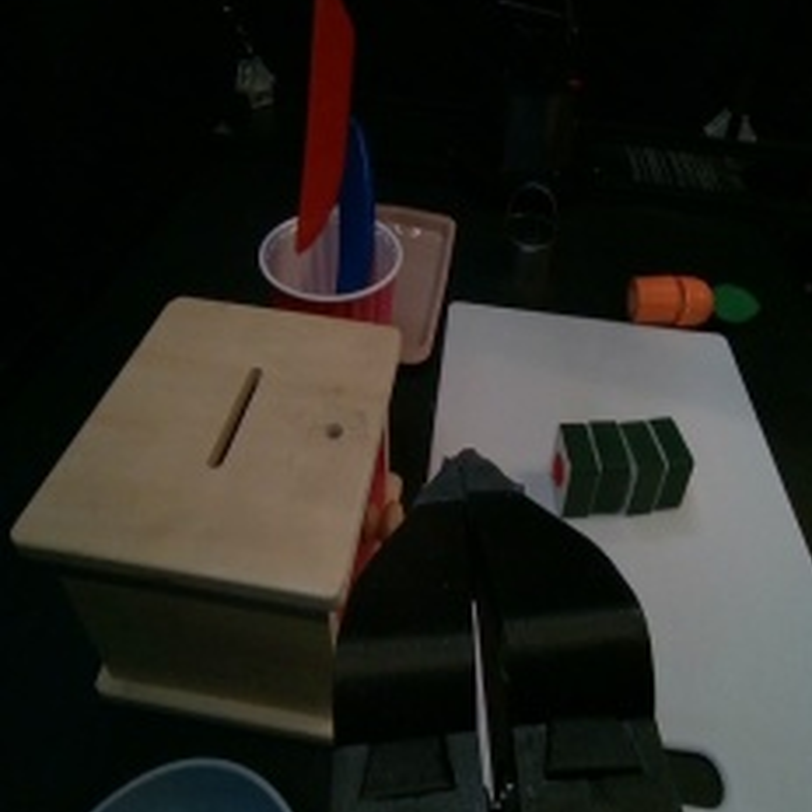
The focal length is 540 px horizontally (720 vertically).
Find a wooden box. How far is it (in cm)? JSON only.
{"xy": [211, 474], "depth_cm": 26.4}
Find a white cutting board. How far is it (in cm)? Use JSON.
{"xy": [719, 593], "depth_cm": 36.7}
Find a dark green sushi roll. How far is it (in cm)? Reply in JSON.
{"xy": [624, 467], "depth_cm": 36.8}
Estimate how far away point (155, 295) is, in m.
0.544
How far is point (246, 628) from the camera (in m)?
0.258
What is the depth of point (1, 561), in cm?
36.1
